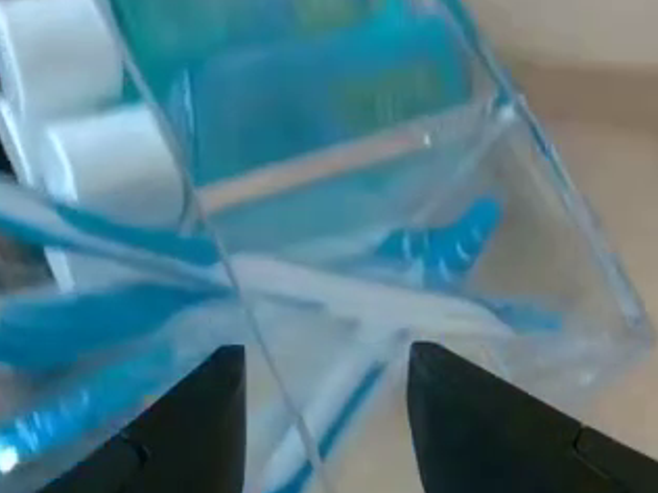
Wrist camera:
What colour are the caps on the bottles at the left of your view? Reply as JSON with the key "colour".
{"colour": "white"}
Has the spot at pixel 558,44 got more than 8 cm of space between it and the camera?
yep
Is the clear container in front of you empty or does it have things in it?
It has several things in it.
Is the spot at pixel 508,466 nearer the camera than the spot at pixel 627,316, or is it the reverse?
the spot at pixel 508,466
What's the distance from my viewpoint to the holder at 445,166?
approximately 16.1 cm
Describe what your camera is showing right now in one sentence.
Two dark gripper fingers are in front of a clear container holding blue-and-white toothbrush-like items, with capped bottles of blue-green liquid at the upper left, all somewhat blurry.
